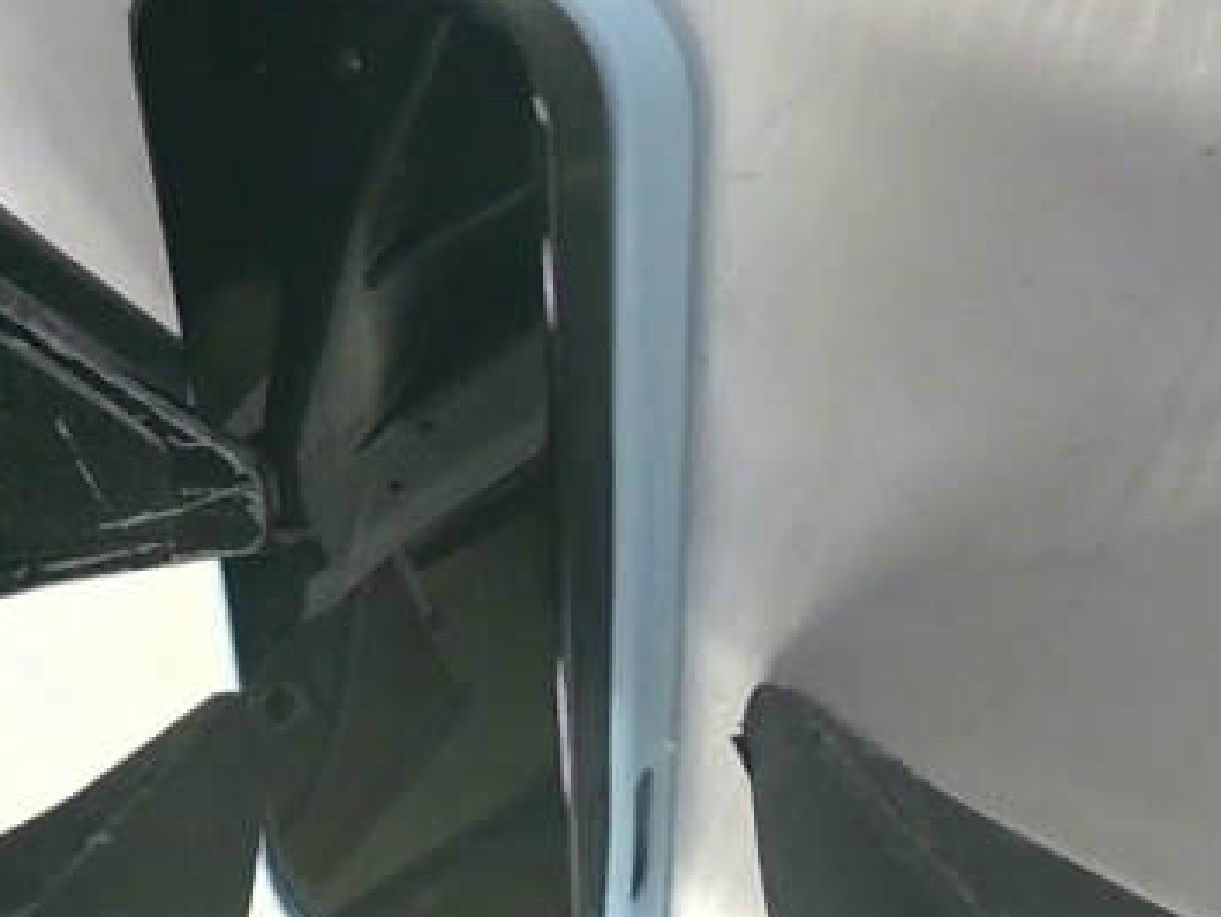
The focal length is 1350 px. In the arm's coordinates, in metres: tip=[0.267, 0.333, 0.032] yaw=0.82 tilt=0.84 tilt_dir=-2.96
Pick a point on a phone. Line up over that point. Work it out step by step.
Phone: at (420, 153)
Where the gripper would land: (548, 696)
Error right in the picture ≈ -0.014 m
Error up in the picture ≈ 0.059 m
Picture right, in the arm's axes = (cos(yaw), sin(yaw)) = (cos(0.82), sin(0.82)) = (0.682, 0.731)
Picture up, in the arm's axes = (-sin(yaw), cos(yaw)) = (-0.731, 0.682)
Move = error right * picture right + error up * picture up = -0.014 * (0.682, 0.731) + 0.059 * (-0.731, 0.682) = (-0.053, 0.030) m
New position = tip + move = (0.267, 0.333) + (-0.053, 0.030) = (0.214, 0.363) m
Length of the move = sqrt((-0.053)^2 + 0.030^2) = 0.061 m
Lined up before the move (within 0.02 m)? 0.061 >= 0.02, so no
